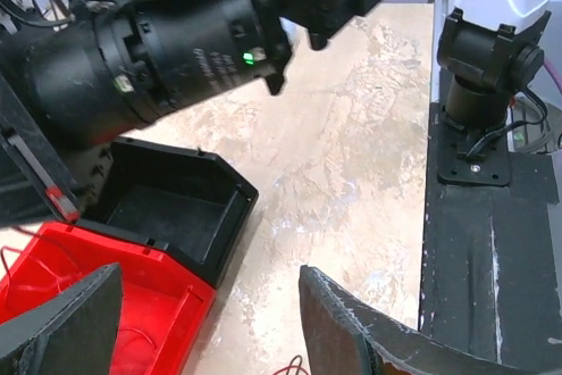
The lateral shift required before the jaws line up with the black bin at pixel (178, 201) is 0.054 meters to the left.
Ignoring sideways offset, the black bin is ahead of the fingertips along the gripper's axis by 0.270 meters.
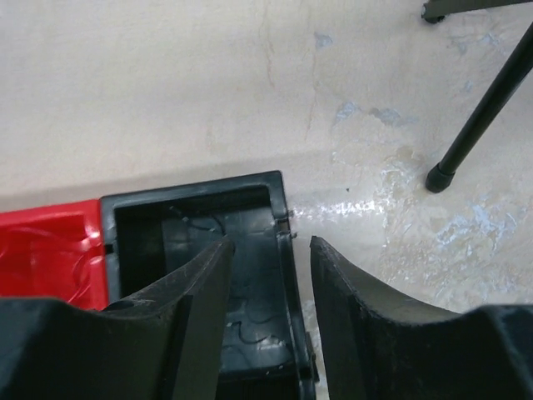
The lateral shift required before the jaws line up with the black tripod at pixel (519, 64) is 0.131 meters to the right.
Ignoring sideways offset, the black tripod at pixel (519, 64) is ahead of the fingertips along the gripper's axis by 0.084 meters.
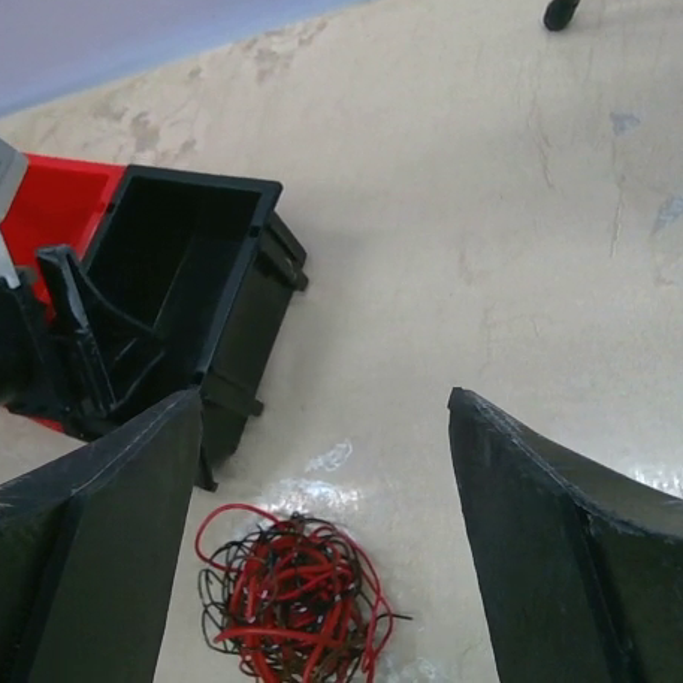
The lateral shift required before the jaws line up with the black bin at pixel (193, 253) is 0.100 meters to the left.
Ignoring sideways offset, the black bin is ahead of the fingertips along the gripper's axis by 0.248 meters.
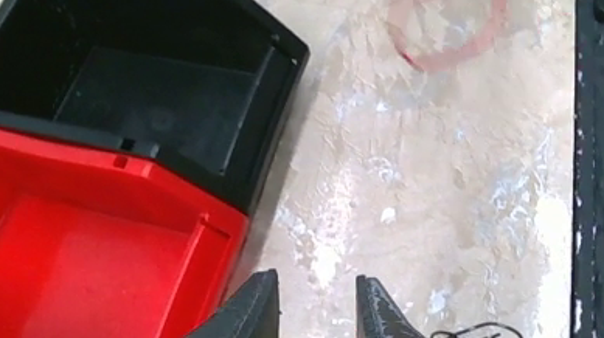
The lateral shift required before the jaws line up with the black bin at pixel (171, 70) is 0.115 meters to the left.
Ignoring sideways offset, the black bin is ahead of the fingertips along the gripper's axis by 0.267 meters.
